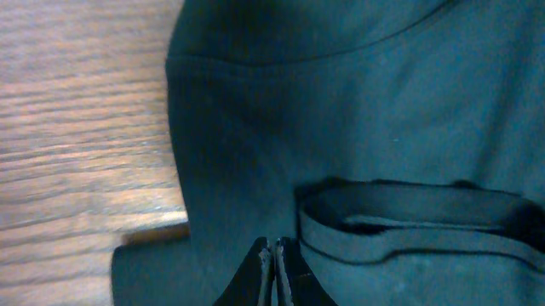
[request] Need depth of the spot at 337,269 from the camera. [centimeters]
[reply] 15.0 cm from the camera.
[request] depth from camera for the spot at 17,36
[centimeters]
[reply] Roughly 13.4 cm from the viewpoint.
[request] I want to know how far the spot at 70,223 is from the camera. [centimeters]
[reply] Depth: 13.9 cm.
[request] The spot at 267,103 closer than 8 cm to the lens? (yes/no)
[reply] no
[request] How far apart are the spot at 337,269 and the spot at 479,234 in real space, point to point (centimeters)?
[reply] Approximately 8.2 cm.
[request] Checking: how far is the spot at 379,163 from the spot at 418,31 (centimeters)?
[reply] I'd say 7.5 cm.
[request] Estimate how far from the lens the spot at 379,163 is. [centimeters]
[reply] 15.2 cm, roughly.
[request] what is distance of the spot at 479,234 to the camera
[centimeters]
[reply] 15.2 cm or so.
